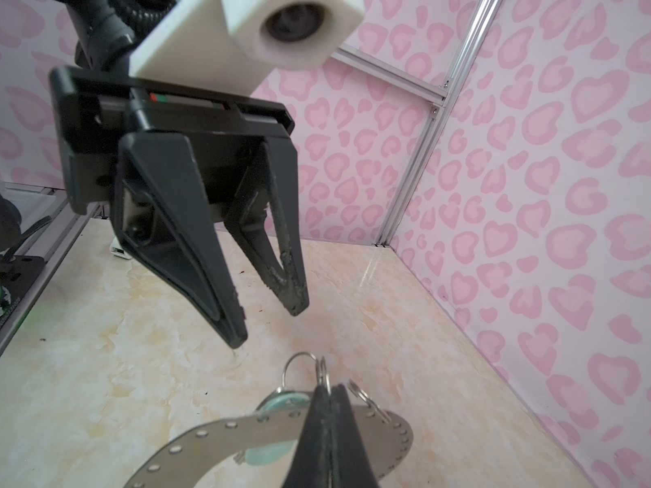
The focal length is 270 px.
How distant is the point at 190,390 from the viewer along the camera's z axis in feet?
1.06

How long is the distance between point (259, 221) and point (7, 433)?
1.006 ft

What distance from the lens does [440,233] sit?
70.3 centimetres

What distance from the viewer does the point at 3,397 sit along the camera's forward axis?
0.867 ft

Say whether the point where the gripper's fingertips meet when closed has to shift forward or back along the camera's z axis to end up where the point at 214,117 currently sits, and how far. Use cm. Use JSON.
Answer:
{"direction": "forward", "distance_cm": 2.5}

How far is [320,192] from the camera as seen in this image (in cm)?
74.4

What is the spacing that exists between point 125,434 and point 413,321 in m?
0.48

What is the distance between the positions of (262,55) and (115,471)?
340mm

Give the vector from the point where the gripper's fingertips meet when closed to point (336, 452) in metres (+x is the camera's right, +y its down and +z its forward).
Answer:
(0.001, -0.004, -0.029)

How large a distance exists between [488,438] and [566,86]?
0.57 meters

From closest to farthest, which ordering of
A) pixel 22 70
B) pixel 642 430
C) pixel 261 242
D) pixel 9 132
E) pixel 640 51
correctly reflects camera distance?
1. pixel 261 242
2. pixel 642 430
3. pixel 640 51
4. pixel 22 70
5. pixel 9 132

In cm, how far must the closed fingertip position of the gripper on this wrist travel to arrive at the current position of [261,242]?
9.2

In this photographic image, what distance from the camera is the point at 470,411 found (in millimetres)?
423

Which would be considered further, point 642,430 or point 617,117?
point 617,117

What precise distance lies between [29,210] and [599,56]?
99.3 cm

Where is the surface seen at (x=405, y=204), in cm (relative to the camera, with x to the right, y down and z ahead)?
(24.0, -10.9, 81.5)

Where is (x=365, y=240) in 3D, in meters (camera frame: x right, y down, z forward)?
(0.127, -0.012, 0.873)

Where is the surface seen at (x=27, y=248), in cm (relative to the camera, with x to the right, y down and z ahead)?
(-44.4, 0.6, 41.1)

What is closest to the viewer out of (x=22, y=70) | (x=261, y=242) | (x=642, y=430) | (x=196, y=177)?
(x=196, y=177)

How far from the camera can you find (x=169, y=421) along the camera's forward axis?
290mm

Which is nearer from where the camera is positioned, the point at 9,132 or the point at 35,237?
the point at 35,237

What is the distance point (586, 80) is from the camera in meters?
0.46

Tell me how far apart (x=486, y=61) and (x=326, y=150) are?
41.1 cm

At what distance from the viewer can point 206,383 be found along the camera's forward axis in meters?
0.33

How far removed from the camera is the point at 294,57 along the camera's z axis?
9.1cm

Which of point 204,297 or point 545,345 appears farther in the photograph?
point 545,345

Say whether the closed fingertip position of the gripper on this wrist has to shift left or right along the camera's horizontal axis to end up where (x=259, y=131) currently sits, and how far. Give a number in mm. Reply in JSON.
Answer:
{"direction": "left", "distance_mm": 34}
